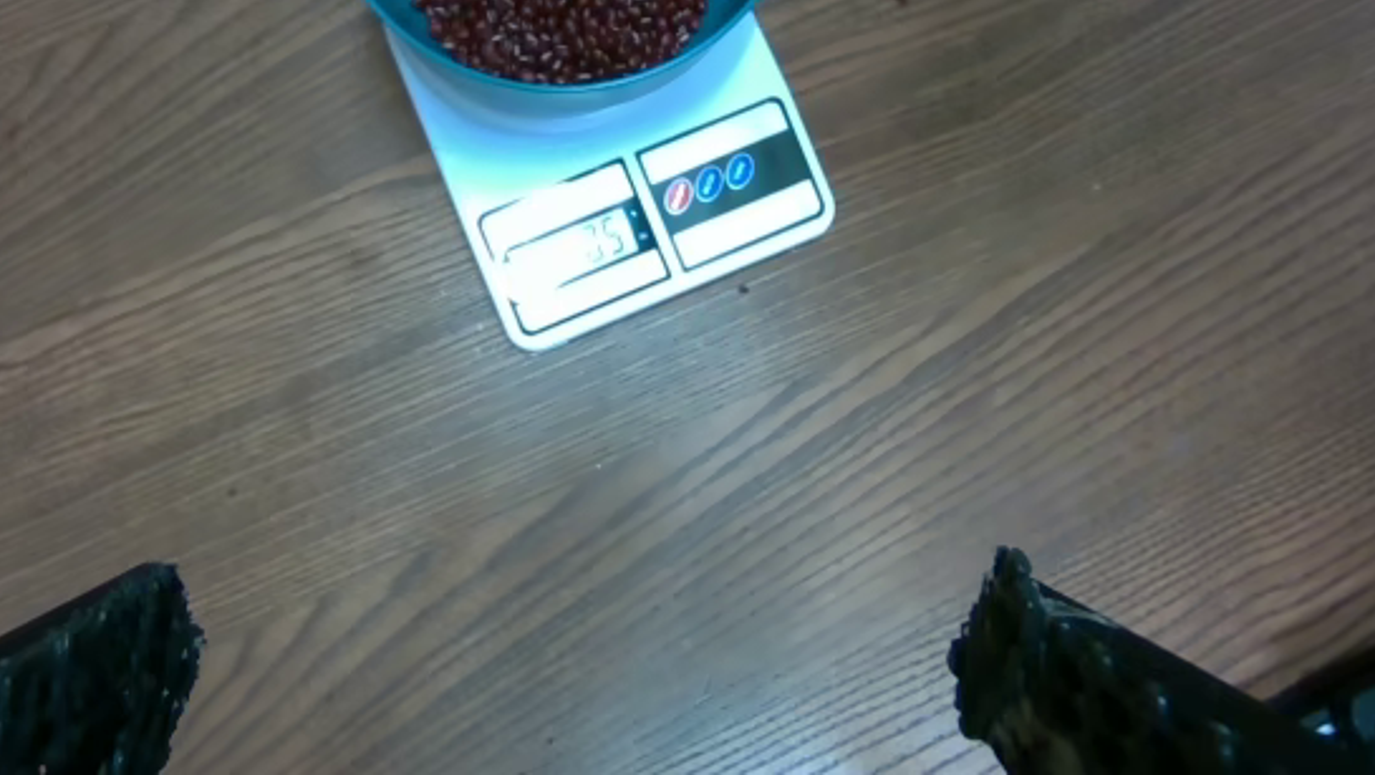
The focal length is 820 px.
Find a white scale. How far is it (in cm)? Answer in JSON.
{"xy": [624, 203], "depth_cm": 35.3}
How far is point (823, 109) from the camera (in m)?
0.378
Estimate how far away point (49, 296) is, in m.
0.366
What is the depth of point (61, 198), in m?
0.372
